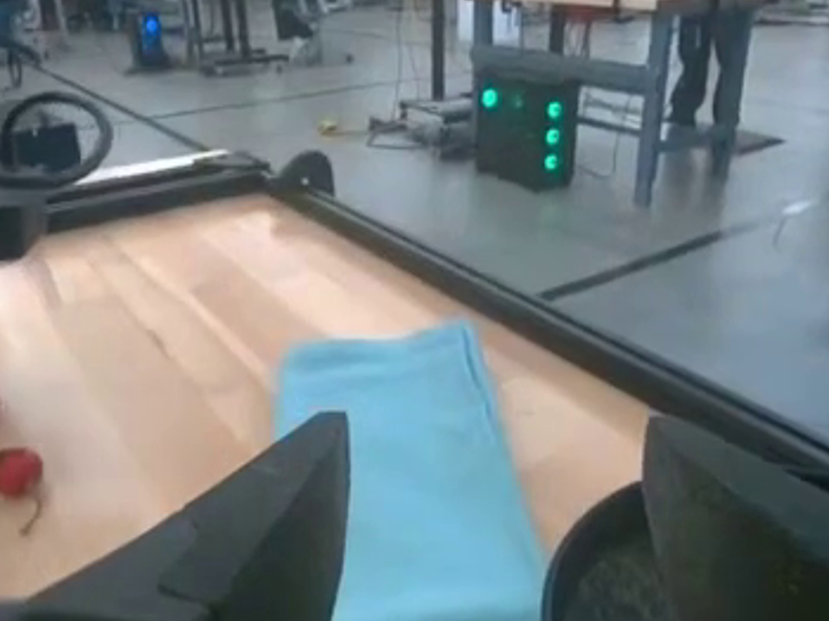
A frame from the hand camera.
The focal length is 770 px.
| tool-frame move to the teal cloth seen at (439, 591) | left 0.4 centimetres, down 13.5 centimetres and forward 14.2 centimetres |
